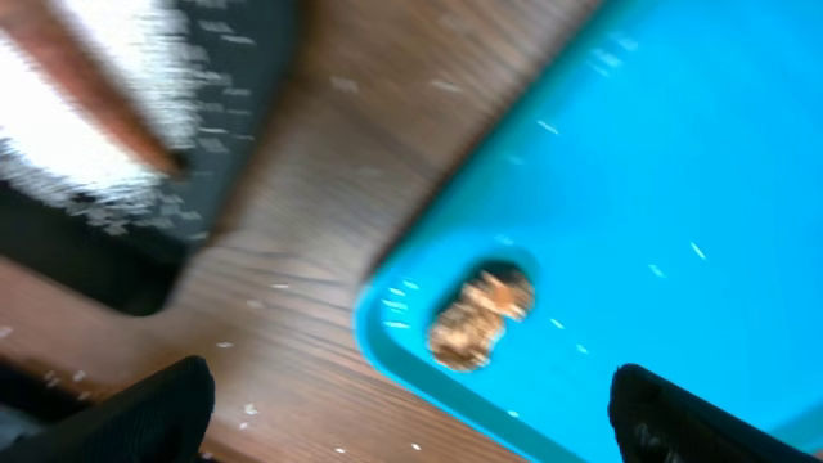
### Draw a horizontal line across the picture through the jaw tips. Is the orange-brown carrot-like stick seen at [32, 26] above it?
yes

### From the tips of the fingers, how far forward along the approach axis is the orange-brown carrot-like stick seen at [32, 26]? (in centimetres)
13.4 cm

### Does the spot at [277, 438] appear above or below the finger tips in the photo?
below

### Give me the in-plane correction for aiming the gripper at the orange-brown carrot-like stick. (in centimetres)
left 16.8 cm and up 7.3 cm

